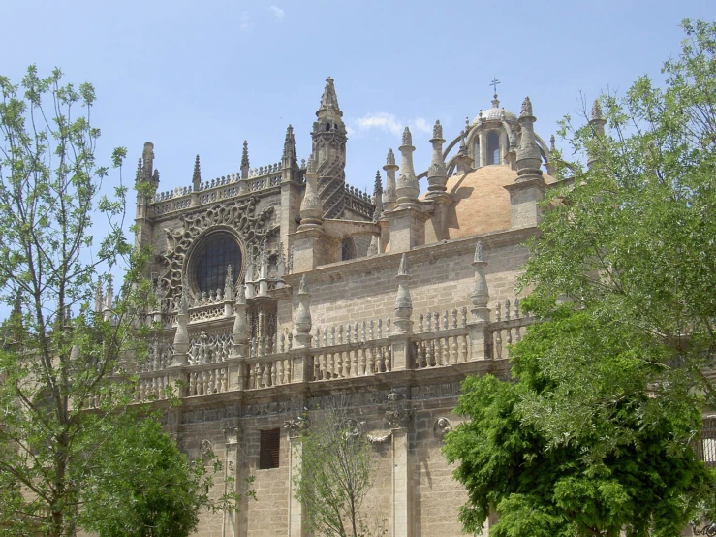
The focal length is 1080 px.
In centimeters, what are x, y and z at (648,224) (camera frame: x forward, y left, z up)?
(1320, -356, 54)

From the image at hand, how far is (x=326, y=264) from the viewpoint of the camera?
27.9 meters

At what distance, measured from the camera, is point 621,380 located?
1419 cm

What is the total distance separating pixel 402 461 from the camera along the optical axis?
21.5 m

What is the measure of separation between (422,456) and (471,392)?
3.55 m

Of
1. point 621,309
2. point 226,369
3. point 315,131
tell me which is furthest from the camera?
point 315,131

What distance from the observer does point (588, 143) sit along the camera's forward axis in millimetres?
15320

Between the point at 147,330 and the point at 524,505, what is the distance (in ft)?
22.9

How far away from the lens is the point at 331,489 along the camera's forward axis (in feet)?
70.0

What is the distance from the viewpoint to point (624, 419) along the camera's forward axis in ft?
50.3

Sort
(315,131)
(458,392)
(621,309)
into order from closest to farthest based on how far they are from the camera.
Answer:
(621,309) < (458,392) < (315,131)

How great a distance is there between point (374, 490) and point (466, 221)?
827 cm

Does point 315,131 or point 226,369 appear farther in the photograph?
point 315,131

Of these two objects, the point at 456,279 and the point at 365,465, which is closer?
the point at 365,465

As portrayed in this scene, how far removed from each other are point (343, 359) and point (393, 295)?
3.03 meters

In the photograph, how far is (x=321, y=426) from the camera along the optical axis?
22703mm

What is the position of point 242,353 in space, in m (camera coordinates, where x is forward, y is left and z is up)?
(25.19, 2.69, -1.98)

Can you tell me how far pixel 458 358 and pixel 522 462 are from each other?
477cm

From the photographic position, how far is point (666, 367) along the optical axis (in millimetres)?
14203

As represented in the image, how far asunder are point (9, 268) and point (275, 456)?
332 inches

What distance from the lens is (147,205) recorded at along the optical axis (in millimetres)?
49906

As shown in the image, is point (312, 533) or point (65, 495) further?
point (312, 533)

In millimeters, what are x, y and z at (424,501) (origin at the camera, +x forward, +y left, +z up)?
(21141, -1311, -4568)
